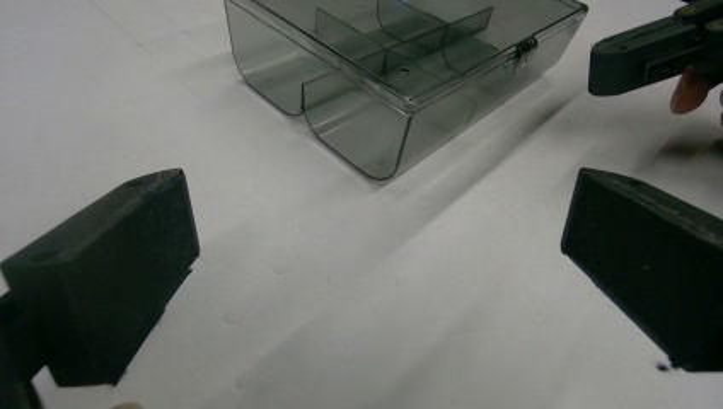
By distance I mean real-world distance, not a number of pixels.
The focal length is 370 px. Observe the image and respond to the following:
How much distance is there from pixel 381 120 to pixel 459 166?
0.203 feet

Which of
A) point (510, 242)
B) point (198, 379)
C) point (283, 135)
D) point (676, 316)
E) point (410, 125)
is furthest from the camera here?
point (283, 135)

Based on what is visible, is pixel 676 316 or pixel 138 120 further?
pixel 138 120

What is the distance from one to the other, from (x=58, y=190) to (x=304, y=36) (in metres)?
0.120

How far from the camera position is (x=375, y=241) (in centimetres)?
15.6

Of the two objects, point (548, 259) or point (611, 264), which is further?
point (548, 259)

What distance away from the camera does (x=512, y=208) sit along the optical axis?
0.178 meters

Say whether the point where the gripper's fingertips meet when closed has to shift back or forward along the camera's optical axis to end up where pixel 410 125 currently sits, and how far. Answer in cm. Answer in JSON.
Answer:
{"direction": "forward", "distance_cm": 3.6}

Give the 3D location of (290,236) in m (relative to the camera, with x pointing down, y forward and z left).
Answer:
(0.013, 0.152, 0.029)

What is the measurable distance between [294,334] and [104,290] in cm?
7.6

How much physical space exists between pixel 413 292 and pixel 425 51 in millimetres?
168

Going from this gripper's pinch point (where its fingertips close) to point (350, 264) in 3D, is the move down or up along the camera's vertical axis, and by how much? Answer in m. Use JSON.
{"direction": "down", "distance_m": 0.028}

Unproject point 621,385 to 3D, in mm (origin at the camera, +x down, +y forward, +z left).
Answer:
(64, 130, -92)

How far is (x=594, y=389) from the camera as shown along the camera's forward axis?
12.7 centimetres

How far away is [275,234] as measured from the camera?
15.1cm

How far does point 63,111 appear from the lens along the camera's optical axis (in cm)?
18.0

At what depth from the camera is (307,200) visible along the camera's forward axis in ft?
0.540

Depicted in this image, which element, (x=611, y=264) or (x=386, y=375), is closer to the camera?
(x=611, y=264)

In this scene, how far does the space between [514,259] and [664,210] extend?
0.326 feet

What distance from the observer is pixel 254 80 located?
0.673 ft

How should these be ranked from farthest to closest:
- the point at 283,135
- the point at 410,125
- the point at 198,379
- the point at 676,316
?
the point at 283,135
the point at 410,125
the point at 198,379
the point at 676,316

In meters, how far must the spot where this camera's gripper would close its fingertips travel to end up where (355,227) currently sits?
0.053

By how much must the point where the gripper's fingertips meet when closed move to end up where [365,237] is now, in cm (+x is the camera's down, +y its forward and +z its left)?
(1.8, 4.8, 0.3)

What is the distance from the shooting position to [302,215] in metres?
0.159

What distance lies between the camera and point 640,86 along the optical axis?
0.177 meters

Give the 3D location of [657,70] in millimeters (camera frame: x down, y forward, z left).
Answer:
(-63, 173, -139)
